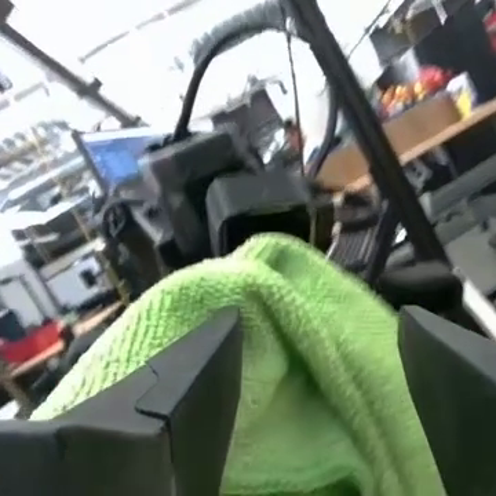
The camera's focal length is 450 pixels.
Pointing the TCP at the cloth seen at column 270, row 345 means moving it in the image down.
Along the gripper's pointing direction, the cloth seen at column 270, row 345 lies ahead of the fingertips by 10 mm.
Compared with the jaws, the cloth seen at column 270, row 345 is off to the left.
